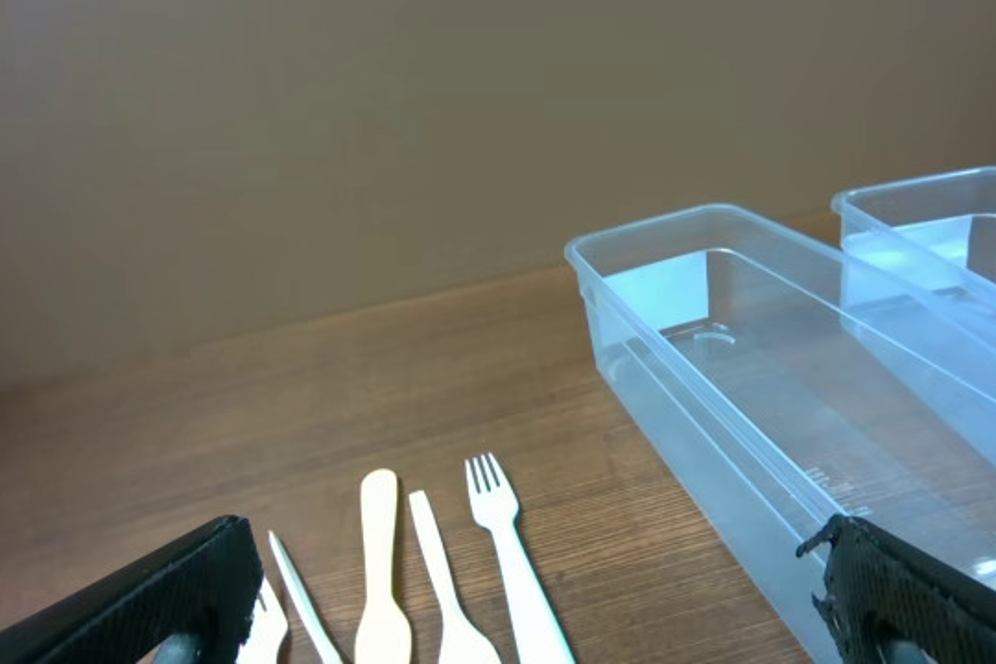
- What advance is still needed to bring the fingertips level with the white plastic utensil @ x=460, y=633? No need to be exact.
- Looks like 12cm.
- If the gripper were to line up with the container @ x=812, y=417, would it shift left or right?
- Right!
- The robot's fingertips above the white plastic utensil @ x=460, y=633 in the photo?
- Yes.
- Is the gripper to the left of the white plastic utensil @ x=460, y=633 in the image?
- no
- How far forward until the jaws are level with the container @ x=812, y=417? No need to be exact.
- That'd be 24cm.
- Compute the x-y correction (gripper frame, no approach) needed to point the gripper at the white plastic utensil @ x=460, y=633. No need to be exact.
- The gripper should go 4cm left and 18cm down.
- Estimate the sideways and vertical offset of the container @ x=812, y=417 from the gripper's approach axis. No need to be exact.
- Go 17cm right and 14cm down.
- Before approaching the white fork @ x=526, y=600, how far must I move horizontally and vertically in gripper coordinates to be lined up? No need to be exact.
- Move 1cm left and 17cm down.
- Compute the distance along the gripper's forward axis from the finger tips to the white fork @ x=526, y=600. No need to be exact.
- Still 13cm.
